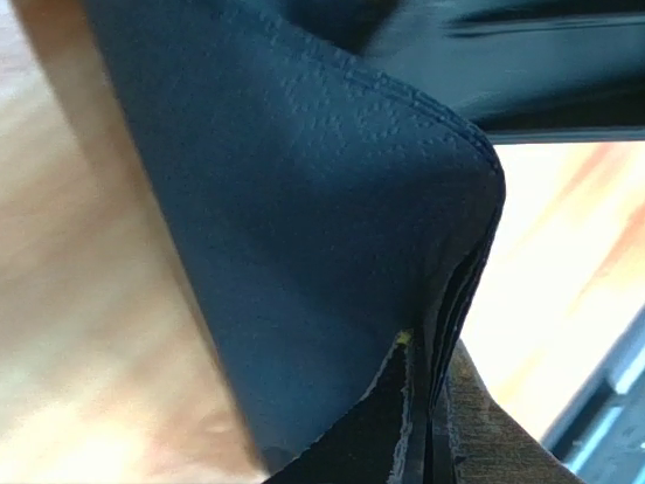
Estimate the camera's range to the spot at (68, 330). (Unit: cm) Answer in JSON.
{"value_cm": 14.7}
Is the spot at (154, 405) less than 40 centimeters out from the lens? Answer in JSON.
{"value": true}
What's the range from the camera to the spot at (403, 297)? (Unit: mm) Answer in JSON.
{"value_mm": 121}
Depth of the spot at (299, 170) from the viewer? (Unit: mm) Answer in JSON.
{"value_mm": 114}
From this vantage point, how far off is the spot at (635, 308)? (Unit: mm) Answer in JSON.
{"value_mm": 359}
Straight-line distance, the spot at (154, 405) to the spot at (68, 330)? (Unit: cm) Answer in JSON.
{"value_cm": 3.0}
